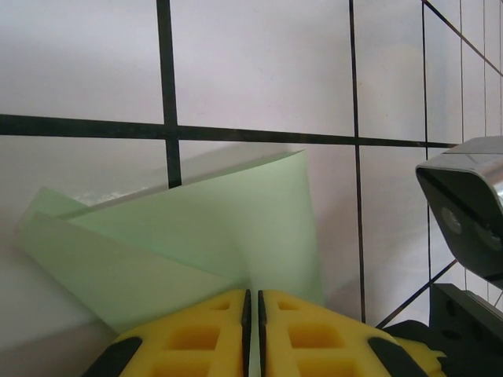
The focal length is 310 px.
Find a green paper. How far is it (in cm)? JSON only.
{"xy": [128, 284], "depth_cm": 7.4}
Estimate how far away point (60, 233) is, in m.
0.07
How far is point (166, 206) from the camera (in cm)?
8.2
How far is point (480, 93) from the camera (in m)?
0.34
